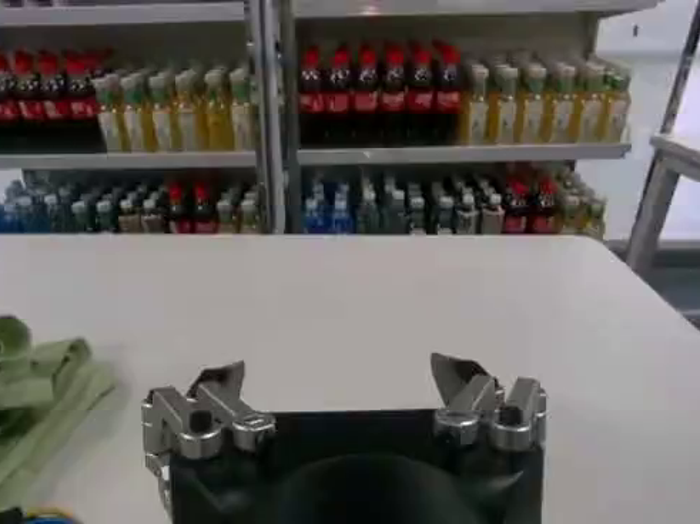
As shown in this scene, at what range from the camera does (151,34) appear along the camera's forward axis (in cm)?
142.4

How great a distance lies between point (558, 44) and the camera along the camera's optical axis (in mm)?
1505

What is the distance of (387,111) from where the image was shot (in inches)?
49.85

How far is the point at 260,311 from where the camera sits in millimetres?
454

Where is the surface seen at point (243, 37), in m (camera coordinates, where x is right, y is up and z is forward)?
(-0.327, 0.682, 1.431)

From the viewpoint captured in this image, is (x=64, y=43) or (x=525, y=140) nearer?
(x=525, y=140)

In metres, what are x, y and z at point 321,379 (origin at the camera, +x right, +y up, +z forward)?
(-0.023, -0.092, 0.367)

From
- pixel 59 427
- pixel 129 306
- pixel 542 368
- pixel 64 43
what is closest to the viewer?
pixel 59 427

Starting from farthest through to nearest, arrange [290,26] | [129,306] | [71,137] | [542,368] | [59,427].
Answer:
[71,137] > [290,26] > [129,306] > [542,368] > [59,427]

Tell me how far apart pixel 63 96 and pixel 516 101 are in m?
1.202

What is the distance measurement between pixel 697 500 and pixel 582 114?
118.5 centimetres

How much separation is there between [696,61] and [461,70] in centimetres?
116.2

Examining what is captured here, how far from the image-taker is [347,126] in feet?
4.227

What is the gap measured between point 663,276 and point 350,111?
171.9 centimetres

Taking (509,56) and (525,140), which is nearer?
(525,140)

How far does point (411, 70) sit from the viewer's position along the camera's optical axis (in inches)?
48.88

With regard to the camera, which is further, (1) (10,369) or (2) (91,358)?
(2) (91,358)

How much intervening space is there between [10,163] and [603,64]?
1.640 metres

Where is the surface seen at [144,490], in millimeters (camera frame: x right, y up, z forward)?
(-124, -138, 275)

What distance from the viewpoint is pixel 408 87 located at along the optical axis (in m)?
1.245

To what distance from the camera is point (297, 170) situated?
129.8 cm

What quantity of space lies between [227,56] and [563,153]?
3.372 feet

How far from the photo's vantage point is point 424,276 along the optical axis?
1.690ft
